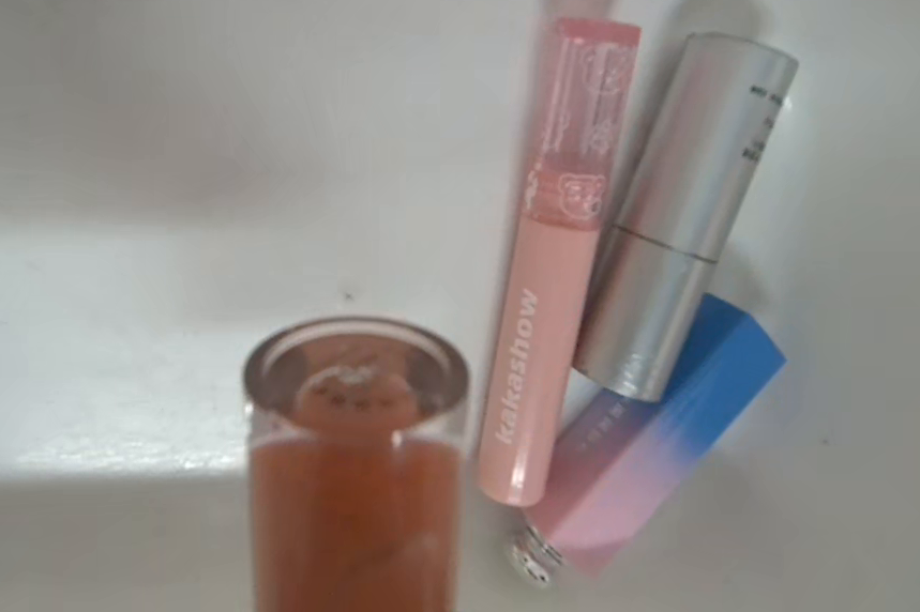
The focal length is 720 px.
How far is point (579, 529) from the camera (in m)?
0.170
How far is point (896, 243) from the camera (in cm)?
15.2
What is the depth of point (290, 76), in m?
0.142
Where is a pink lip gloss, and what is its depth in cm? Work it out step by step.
Position in the image: (589, 51)
Edges: (506, 503), (596, 19)
Size in pixels = sqrt((596 - 506)^2 + (503 - 19)^2) = 492 px
Actual size ≈ 10.2 cm
Depth = focal length * actual size / size in pixels = 720 * 10.2 / 492 = 14.9 cm
